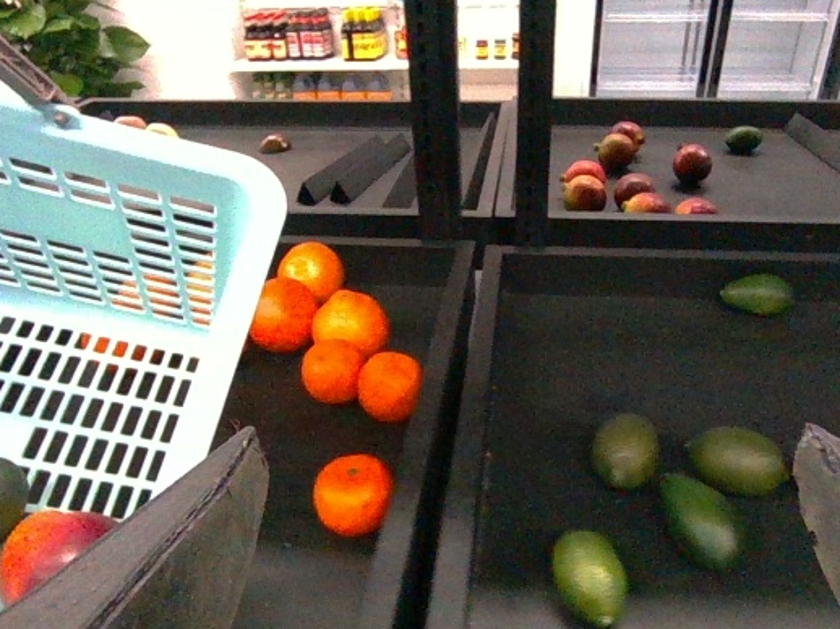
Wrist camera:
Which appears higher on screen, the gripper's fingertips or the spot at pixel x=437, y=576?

In the camera image, the gripper's fingertips appear higher than the spot at pixel x=437, y=576.

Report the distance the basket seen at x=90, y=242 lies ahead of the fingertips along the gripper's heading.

309 millimetres or so.

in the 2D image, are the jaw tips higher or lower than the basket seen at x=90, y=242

In the 2D image, the jaw tips appear lower than the basket seen at x=90, y=242.

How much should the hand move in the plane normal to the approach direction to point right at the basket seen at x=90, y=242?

Move 255 millimetres left and 110 millimetres down.

